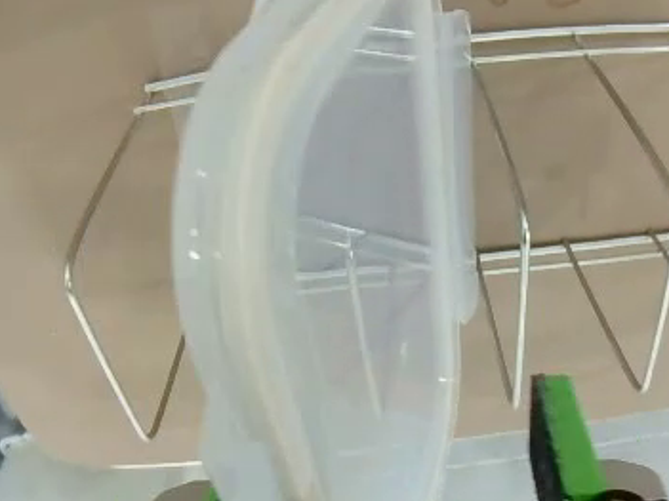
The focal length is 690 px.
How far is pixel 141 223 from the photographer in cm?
27.5

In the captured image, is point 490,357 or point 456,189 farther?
point 490,357

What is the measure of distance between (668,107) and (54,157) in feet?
0.769

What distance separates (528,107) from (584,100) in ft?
0.067

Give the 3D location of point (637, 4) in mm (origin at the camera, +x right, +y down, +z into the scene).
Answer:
(100, -85, 210)

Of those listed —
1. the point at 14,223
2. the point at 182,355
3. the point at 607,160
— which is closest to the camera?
the point at 607,160

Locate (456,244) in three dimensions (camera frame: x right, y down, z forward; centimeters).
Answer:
(4.7, -0.2, 26.4)

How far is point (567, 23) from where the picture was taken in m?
0.217

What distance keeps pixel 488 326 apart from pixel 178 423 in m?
0.166

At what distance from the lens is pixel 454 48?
0.224 meters

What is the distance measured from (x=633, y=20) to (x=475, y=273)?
117 mm

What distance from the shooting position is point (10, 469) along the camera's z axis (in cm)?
175.8

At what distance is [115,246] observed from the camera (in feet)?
0.926

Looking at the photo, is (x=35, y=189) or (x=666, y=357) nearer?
(x=35, y=189)

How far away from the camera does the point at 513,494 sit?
136.7 centimetres

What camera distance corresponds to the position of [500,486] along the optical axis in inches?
54.72

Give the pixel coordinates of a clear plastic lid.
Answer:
(330, 240)

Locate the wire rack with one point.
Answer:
[614,261]

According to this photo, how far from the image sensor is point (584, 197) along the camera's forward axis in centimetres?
25.4
